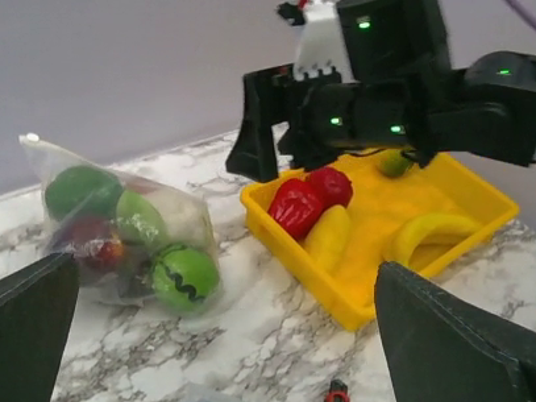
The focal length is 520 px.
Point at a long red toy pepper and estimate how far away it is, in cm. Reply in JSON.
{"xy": [296, 208], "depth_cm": 70.7}
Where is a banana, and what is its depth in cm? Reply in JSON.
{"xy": [437, 228], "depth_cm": 72.7}
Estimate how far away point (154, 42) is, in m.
0.715
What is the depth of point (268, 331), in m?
0.632
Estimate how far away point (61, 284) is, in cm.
13.7
